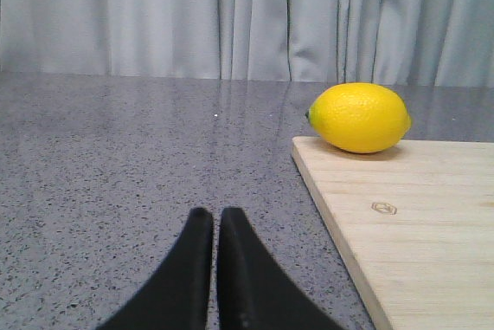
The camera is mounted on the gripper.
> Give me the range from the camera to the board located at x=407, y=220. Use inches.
11.5 inches
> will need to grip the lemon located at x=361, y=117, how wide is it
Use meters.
0.089 meters
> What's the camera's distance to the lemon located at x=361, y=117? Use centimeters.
36.7 centimeters
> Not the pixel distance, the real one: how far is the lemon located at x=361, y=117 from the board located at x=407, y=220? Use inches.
4.0 inches
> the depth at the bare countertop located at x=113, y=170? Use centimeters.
38.6 centimeters
